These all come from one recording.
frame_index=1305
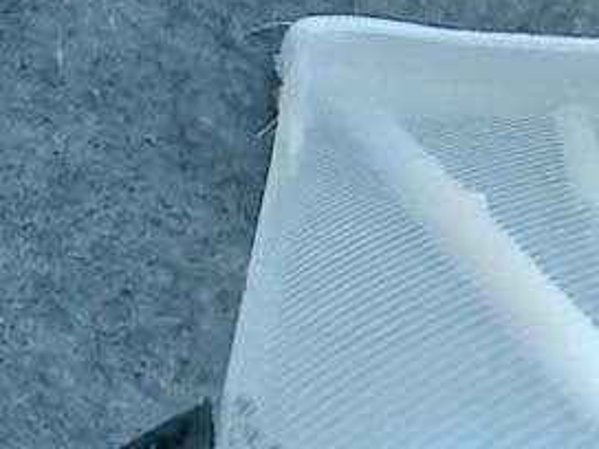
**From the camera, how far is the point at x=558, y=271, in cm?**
23.7 cm

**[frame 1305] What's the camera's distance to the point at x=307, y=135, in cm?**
26.0 cm

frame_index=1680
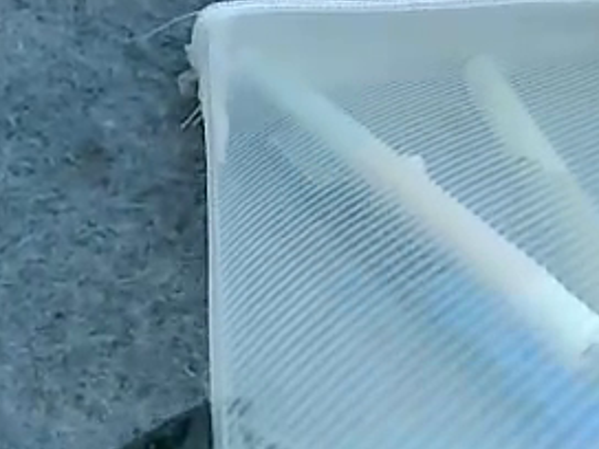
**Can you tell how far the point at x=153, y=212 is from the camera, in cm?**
26.6 cm

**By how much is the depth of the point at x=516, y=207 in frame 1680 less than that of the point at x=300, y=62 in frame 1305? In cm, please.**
4.3 cm

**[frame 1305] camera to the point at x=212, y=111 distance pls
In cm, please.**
27.5 cm

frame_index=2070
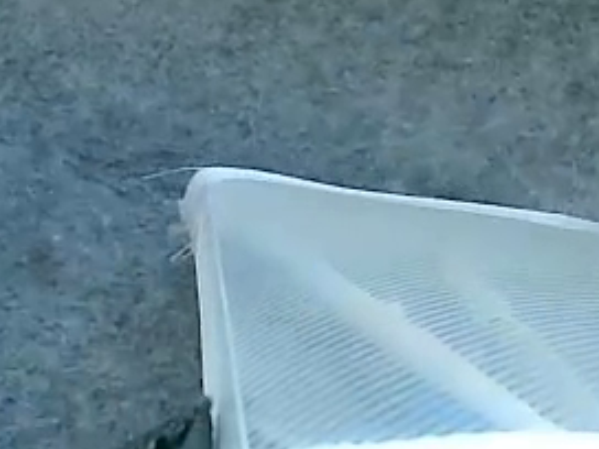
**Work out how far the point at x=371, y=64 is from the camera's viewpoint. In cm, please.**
34.0 cm

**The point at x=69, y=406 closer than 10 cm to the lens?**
no

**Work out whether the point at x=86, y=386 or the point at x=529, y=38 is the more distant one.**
the point at x=529, y=38

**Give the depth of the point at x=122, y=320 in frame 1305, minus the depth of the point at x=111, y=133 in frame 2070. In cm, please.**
-6.3 cm

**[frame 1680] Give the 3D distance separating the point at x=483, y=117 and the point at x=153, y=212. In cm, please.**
8.9 cm

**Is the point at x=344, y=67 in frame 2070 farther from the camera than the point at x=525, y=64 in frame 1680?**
yes

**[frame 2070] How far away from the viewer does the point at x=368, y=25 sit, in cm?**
34.6 cm

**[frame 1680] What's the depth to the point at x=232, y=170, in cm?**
25.4 cm

